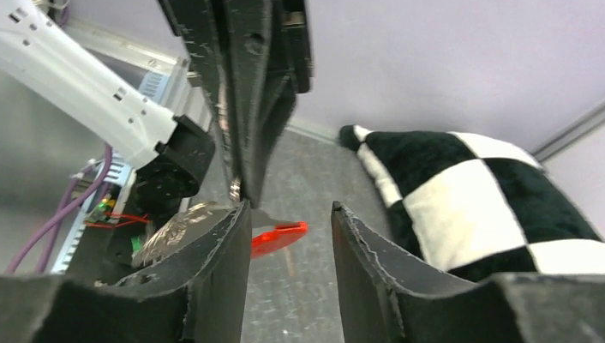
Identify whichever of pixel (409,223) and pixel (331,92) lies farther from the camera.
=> pixel (331,92)
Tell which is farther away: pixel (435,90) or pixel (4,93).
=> pixel (435,90)
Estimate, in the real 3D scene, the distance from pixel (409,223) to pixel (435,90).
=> approx. 28.3 cm
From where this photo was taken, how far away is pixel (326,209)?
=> approx. 64.5 cm
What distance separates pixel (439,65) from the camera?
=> approx. 69.4 cm
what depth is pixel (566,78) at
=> approx. 70.6 cm
